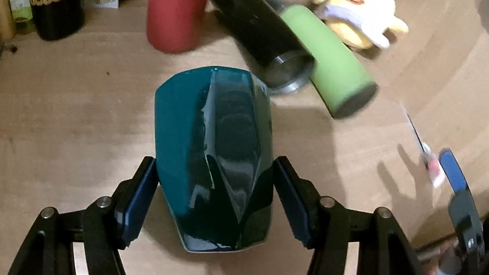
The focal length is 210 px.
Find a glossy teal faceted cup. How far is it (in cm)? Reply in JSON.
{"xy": [213, 156], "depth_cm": 8.9}
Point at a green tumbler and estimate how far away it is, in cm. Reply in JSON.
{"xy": [332, 64], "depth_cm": 20.2}
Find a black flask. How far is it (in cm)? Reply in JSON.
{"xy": [261, 33], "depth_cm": 19.1}
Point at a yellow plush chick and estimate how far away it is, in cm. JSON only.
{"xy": [360, 6], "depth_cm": 29.2}
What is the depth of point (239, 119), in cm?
9.8
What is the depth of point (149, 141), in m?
0.151
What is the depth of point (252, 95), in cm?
10.5
